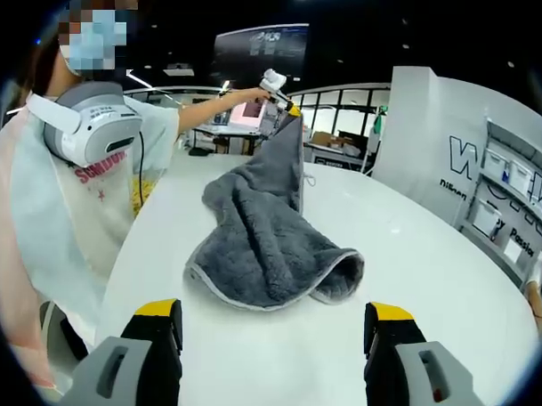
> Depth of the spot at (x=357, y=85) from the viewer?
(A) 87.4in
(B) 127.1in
B
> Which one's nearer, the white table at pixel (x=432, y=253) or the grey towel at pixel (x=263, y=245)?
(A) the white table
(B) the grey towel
B
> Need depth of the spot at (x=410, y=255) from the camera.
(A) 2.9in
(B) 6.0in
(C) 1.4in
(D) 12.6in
D
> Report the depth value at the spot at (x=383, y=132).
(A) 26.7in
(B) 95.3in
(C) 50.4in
B
